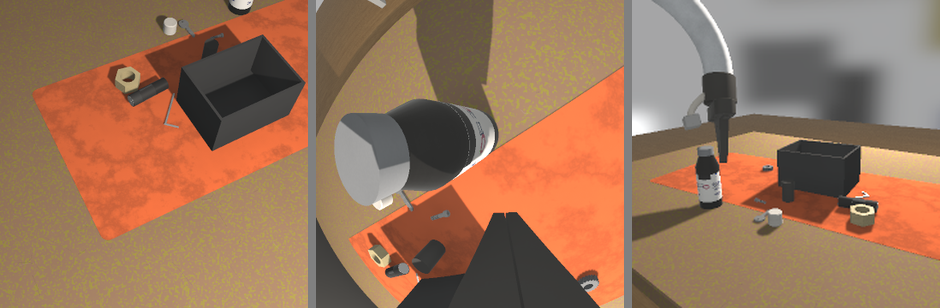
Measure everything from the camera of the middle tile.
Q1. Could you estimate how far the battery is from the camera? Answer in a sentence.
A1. Relative to the camera, the battery sits at a depth of 7.8 inches.

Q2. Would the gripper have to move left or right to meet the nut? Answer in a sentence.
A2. To center on the nut, the arm must translate left.

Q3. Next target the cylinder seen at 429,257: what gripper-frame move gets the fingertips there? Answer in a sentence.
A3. Along the gripper's own axes, the cylinder seen at 429,257 is offset from the fingertips by 2.8 inches left, 3.9 inches down and 2.1 inches forward.

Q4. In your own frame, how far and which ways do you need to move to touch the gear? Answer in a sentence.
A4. Relative to the jaws and in their own frame, the gear is 4.4 inches right, 4.9 inches down and 0.7 inches forward.

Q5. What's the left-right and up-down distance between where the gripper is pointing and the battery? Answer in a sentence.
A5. To line the gripper up with the battery, it should move 6.0 inches left and 7.3 inches down.

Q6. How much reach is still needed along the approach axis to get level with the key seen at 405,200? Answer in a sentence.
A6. In the pointing direction, the distance still to close between the jaws and the key seen at 405,200 is 3.8 inches.

